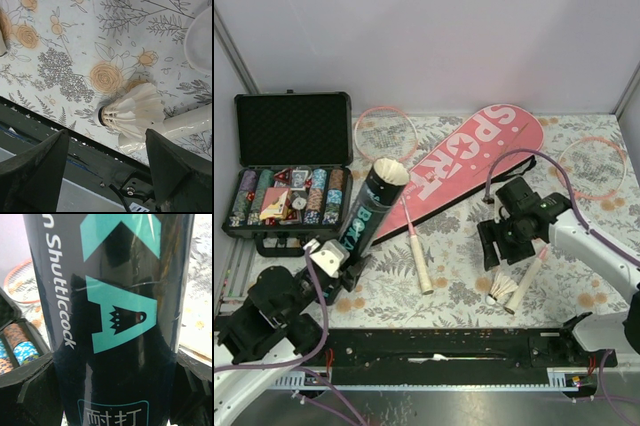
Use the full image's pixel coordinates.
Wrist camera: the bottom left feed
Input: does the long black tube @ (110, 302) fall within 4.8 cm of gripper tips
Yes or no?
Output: no
